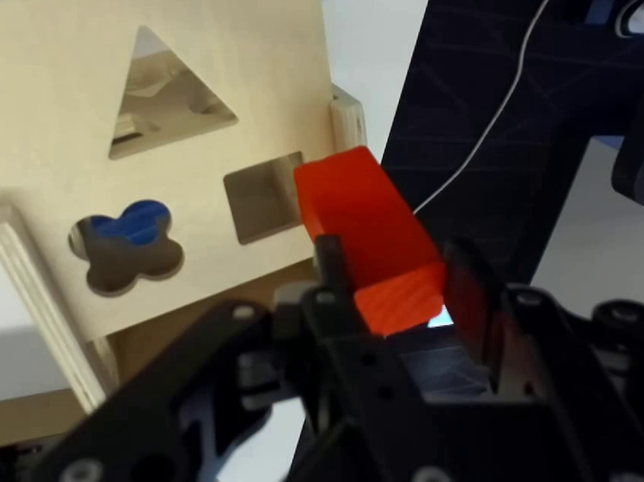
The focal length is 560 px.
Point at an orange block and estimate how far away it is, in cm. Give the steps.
Pixel: (355, 209)
Edges: (320, 160), (424, 321)
Span in the image = sqrt((424 - 320)^2 + (321 - 160)^2) = 192 px
Actual span: about 6.7 cm
Distance from the camera = focal length * actual span / span in the image = 560 * 6.7 / 192 = 19.5 cm
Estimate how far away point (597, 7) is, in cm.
127.7
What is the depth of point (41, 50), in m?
0.172
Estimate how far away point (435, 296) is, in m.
0.168
